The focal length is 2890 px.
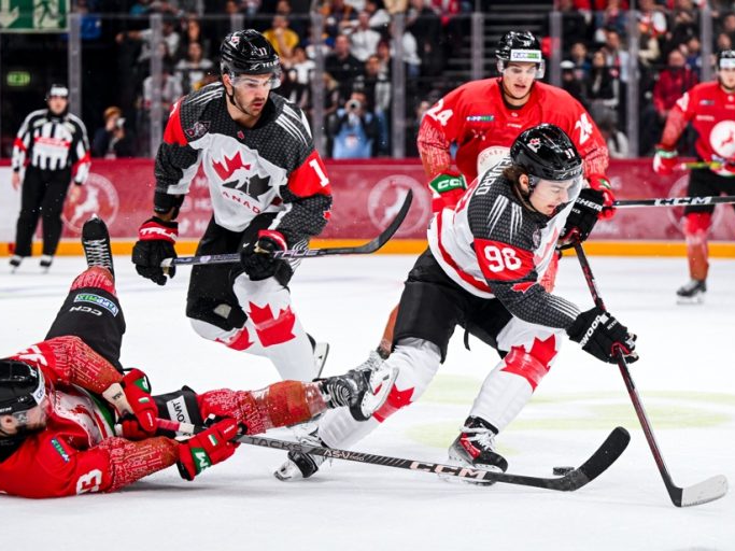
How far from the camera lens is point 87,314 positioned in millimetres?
8277

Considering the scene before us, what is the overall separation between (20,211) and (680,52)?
16.2 ft

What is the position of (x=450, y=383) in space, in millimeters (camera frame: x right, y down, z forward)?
(305, 398, 10634)

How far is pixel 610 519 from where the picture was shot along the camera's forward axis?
6.58 m

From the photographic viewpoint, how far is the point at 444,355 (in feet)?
24.9

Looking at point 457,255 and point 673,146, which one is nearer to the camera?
point 457,255

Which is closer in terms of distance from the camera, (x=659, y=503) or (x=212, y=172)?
(x=659, y=503)

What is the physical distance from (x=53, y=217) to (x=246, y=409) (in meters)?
12.1

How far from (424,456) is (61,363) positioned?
49.3 inches

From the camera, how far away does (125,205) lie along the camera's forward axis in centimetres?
2084

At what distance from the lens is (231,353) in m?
11.7

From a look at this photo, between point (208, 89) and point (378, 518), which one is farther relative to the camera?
point (208, 89)

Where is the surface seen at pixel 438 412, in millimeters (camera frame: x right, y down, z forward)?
(232, 448, 9431)

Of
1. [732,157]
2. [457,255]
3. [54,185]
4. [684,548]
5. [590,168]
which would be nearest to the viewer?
[684,548]

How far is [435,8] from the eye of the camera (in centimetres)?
2330

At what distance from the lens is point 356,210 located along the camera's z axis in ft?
69.0

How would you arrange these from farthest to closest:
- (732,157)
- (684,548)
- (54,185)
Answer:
1. (54,185)
2. (732,157)
3. (684,548)

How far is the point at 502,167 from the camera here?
7.37 metres

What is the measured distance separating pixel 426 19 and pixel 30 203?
3797mm

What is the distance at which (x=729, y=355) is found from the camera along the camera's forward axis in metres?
12.0

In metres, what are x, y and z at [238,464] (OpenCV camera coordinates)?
(-0.35, 0.52, 7.88)

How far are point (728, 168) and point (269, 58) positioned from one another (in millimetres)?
8263

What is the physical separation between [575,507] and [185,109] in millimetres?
2179
